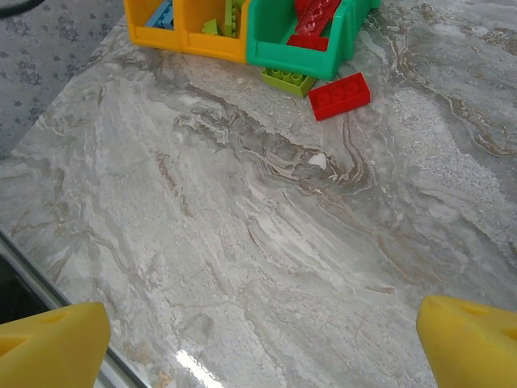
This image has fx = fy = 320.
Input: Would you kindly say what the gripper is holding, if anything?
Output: Nothing
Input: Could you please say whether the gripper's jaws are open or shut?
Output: Open
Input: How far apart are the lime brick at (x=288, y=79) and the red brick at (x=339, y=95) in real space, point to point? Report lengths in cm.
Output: about 7.4 centimetres
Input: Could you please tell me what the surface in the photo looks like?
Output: Grey marble-patterned surface
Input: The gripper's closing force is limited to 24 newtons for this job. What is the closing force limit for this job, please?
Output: The closing force limit is 24 newtons.
